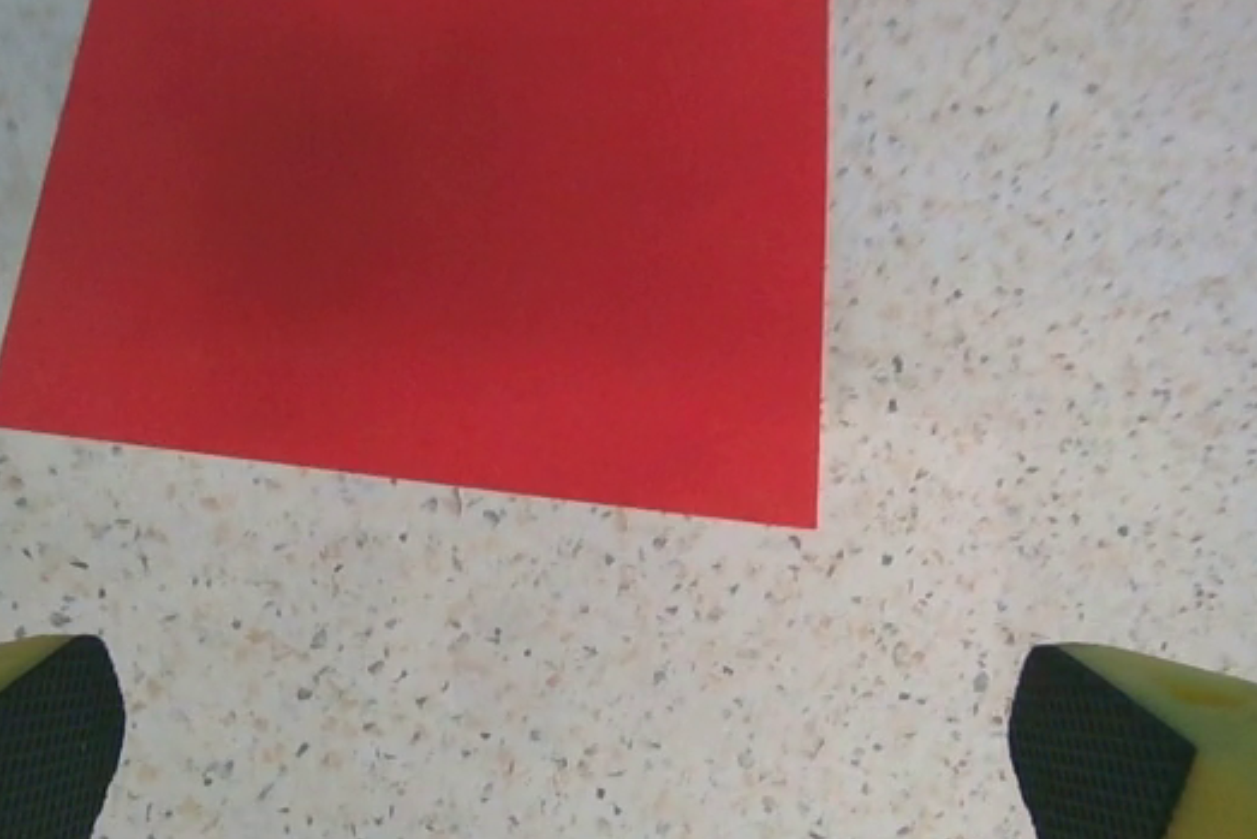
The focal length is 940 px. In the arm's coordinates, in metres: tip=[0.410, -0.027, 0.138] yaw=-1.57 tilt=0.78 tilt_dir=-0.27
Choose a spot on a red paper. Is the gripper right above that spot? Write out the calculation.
Red paper: pixel (441, 164)
Going straight down, the gripper lands at: (426, 638)
Gap right in the picture ≈ -0.001 m
Gap up in the picture ≈ 0.116 m
Picture right, in the arm's axes = (cos(yaw), sin(yaw)) = (cos(-1.57), sin(-1.57)) = (0.001, -1.000)
Picture up, in the arm's axes = (-sin(yaw), cos(yaw)) = (1.000, 0.001)
Move = gap right × picture right + gap up × picture up = -0.001 × (0.001, -1.000) + 0.116 × (1.000, 0.001) = (0.116, 0.001) m
Target = tip + move = (0.410, -0.027) + (0.116, 0.001) = (0.526, -0.026) m
Length of the move = √(0.116² + 0.001²) = 0.116 m
Lined up (within 0.02 m)? 0.116 ≥ 0.02, so no
